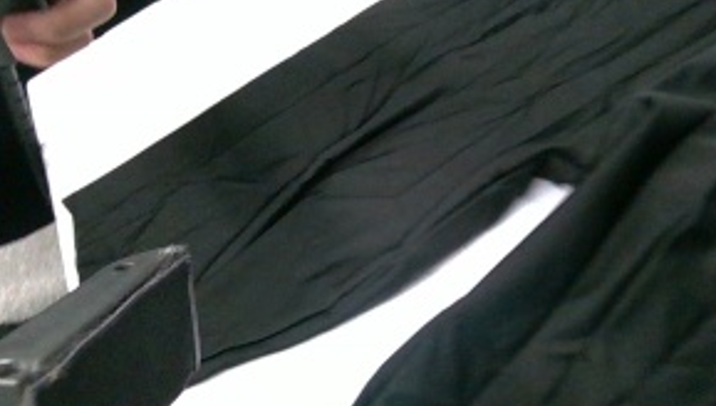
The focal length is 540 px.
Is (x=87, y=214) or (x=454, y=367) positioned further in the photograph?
(x=87, y=214)

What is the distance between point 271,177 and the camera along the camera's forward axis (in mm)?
289

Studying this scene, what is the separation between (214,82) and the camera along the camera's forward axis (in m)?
0.374

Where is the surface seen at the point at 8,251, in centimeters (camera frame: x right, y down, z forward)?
(-95.2, 13.4, 154.6)

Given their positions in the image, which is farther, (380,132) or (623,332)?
(380,132)

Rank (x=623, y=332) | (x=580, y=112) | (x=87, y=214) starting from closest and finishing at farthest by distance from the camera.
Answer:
(x=623, y=332), (x=580, y=112), (x=87, y=214)

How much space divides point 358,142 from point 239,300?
97 millimetres

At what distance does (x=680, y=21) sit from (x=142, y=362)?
0.264 meters

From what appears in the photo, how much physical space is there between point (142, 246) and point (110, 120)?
0.142m

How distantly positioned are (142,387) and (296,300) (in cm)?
15.8

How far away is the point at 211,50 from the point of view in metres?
0.404

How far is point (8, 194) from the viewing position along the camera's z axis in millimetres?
1241

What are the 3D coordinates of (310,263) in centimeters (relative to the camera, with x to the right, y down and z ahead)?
(-2.0, 2.7, 24.0)

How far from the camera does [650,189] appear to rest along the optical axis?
18.4cm

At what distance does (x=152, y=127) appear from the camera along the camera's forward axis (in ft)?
1.203

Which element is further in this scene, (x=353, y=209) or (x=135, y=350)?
(x=353, y=209)

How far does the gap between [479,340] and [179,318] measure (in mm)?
124

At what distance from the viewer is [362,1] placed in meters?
0.366

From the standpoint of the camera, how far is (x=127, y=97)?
40.6 centimetres

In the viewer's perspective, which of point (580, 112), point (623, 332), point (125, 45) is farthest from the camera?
point (125, 45)

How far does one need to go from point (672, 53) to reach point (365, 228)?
156 millimetres

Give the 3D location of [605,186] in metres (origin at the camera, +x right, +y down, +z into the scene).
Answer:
(0.088, -0.006, 0.184)

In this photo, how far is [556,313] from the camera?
0.583 feet
